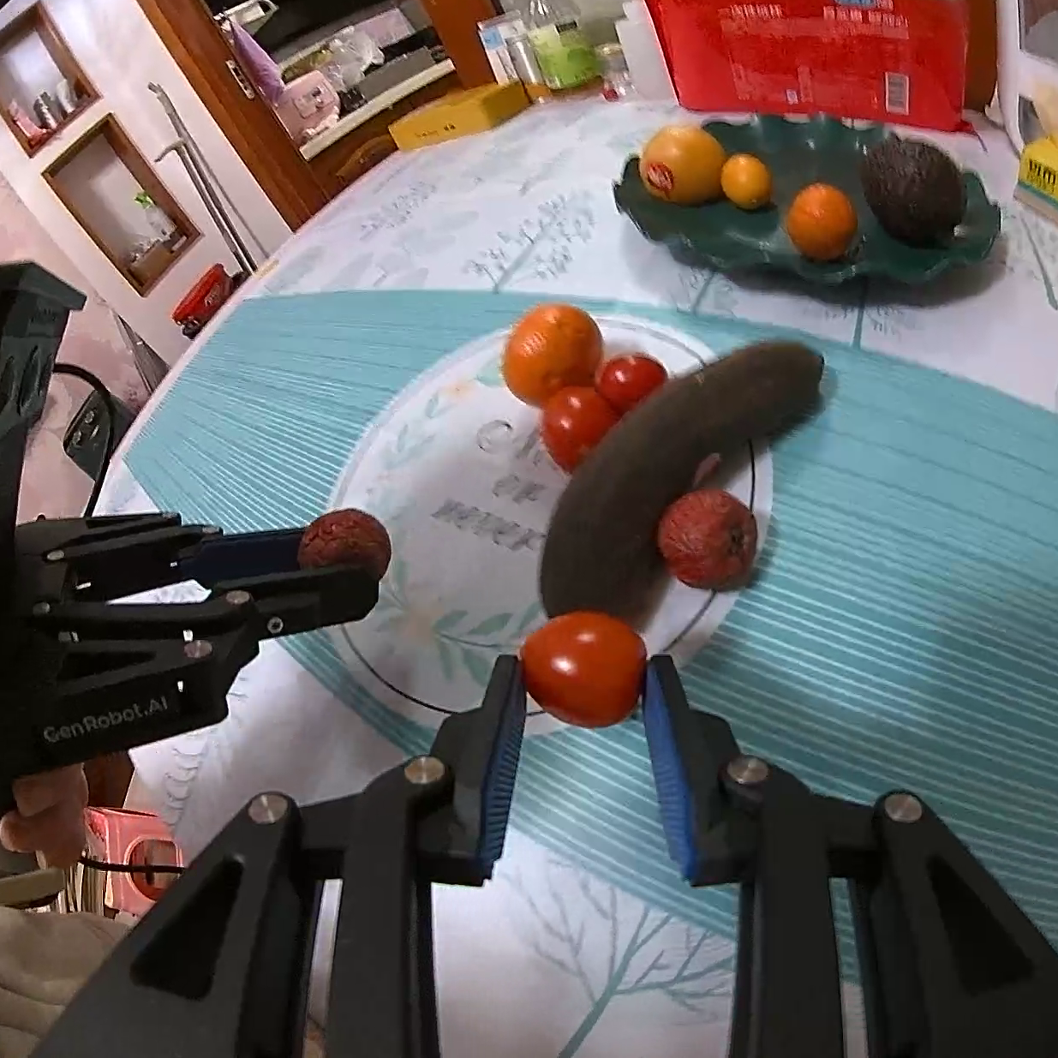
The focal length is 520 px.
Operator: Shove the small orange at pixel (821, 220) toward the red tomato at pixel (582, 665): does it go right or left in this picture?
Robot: Left
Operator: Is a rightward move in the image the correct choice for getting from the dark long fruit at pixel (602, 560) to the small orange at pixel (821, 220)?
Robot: Yes
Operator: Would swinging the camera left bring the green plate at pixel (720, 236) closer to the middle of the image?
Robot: No
